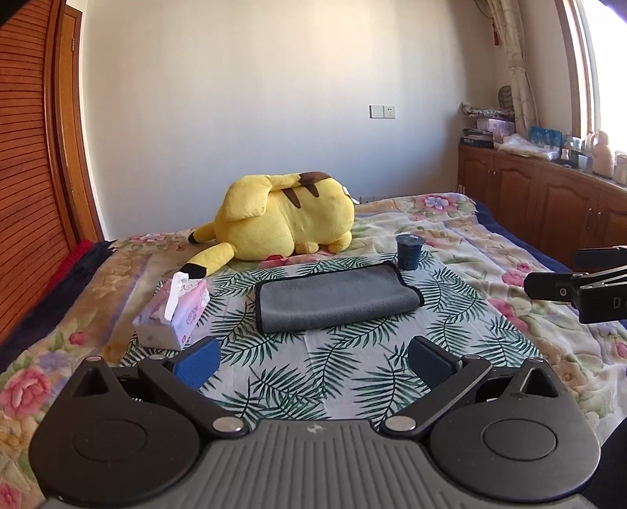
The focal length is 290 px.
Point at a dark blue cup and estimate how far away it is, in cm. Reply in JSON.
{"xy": [410, 244], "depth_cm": 60.4}
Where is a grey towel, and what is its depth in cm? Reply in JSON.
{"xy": [325, 299], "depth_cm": 52.8}
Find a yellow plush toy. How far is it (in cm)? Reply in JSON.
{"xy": [266, 216], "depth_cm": 71.8}
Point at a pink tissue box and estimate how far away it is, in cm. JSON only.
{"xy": [173, 334], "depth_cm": 41.2}
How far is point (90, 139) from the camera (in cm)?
129.6
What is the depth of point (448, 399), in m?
0.068
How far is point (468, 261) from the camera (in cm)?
69.2
